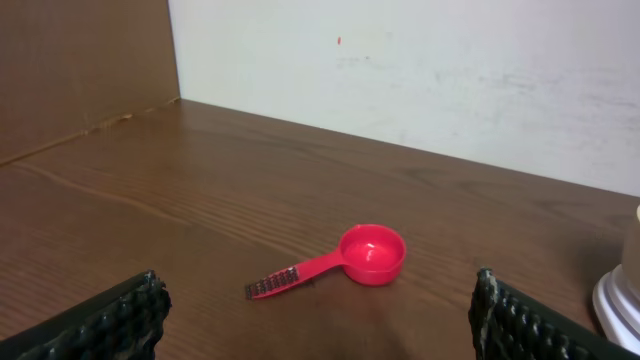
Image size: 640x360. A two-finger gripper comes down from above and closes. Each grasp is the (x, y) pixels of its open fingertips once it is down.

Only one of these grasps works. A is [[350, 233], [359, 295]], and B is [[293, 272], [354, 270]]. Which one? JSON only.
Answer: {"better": "A", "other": "too_narrow"}

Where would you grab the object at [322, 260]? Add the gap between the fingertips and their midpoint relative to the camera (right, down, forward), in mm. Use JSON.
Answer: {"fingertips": [[334, 242], [388, 296]], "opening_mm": 83, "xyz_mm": [36, 86, 322]}

